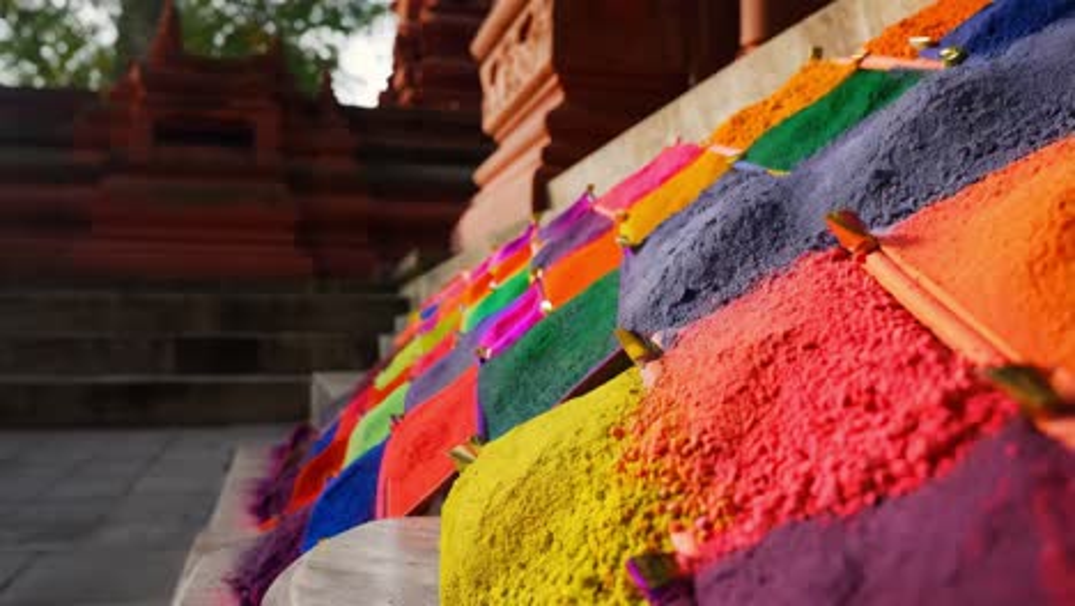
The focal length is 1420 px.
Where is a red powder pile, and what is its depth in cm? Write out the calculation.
Pixel: (805, 405)
Opposite edges: (625, 455), (965, 363)
Size in pixels = sqrt((965 - 625)**2 + (455 - 363)**2) = 352 px
True size ~ 27.7 cm
Depth = focal length * true size / size in pixels = 1420 * 27.7 / 352 = 111.7 cm
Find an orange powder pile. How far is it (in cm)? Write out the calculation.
Pixel: (782, 104)
Opposite edges: (710, 143), (853, 65)
Size in pixels = sqrt((853 - 710)**2 + (143 - 65)**2) = 163 px
True size ~ 20.7 cm
Depth = focal length * true size / size in pixels = 1420 * 20.7 / 163 = 180.3 cm
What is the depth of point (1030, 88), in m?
1.270
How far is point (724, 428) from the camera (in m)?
1.145
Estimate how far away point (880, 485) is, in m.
1.030
